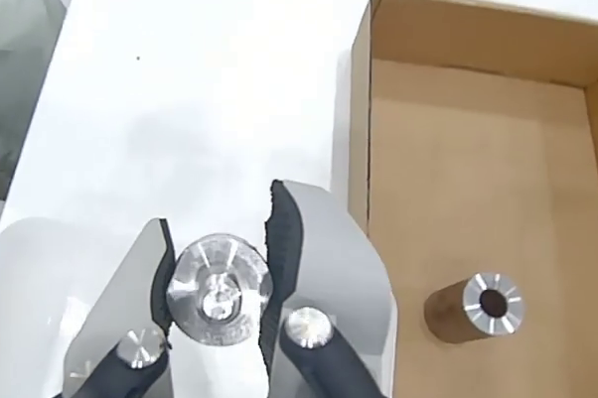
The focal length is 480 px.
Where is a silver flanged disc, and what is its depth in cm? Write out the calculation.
Location: (494, 302)
Edge pixels: (493, 273), (493, 335)
Span in the image = 335 - 273 = 62 px
Real span ≈ 3.7 cm
Depth = focal length · real span / span in the image = 480 · 3.7 / 62 = 28.6 cm
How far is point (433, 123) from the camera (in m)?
0.371
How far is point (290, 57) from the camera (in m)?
0.390
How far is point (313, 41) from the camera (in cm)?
39.6
